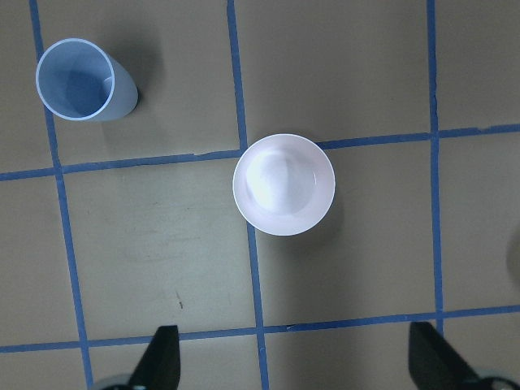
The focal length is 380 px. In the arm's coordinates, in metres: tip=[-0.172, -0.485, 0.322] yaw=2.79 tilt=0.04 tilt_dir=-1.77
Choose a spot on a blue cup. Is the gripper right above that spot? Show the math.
Blue cup: pixel (82, 84)
Going straight down, the gripper lands at: (275, 223)
Gap right in the picture ≈ -0.228 m
Gap up in the picture ≈ 0.172 m
Picture right, in the arm's axes = (cos(yaw), sin(yaw)) = (cos(2.79), sin(2.79)) = (-0.939, 0.344)
Picture up, in the arm's axes = (-sin(yaw), cos(yaw)) = (-0.344, -0.939)
Move = gap right × picture right + gap up × picture up = -0.228 × (-0.939, 0.344) + 0.172 × (-0.344, -0.939) = (0.155, -0.240) m
New position = tip + move = (-0.172, -0.485) + (0.155, -0.240) = (-0.017, -0.725) m
Length of the move = √(0.155² + (-0.240)²) = 0.286 m
Lined up (within 0.02 m)? 0.286 ≥ 0.02, so no
